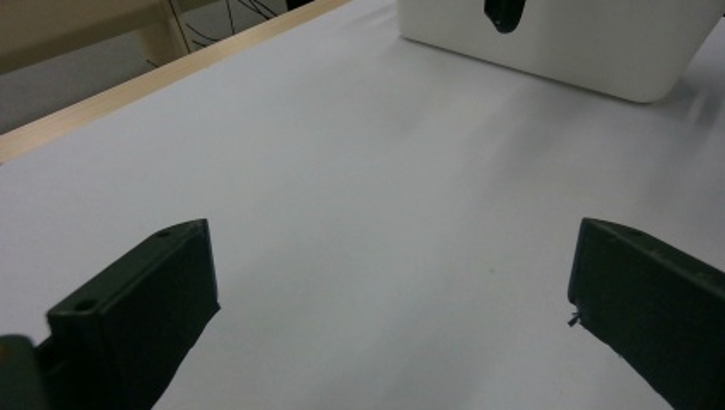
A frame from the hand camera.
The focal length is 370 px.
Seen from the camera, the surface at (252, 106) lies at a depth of 13 in.
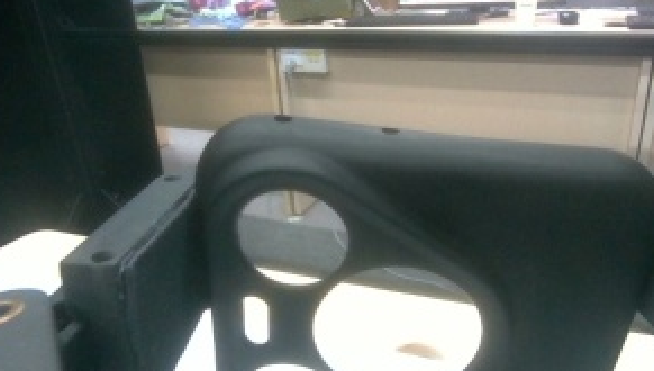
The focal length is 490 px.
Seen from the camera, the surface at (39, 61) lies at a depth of 55 in.
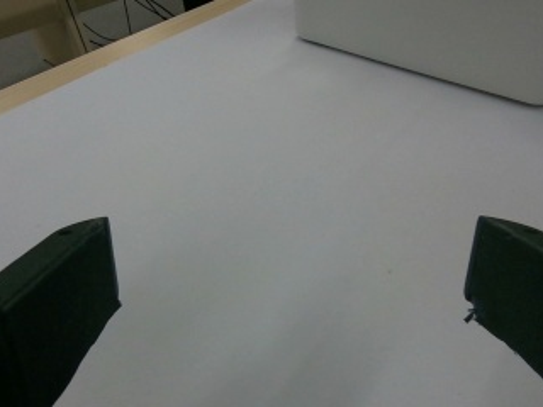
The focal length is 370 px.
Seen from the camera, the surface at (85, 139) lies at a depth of 12 in.
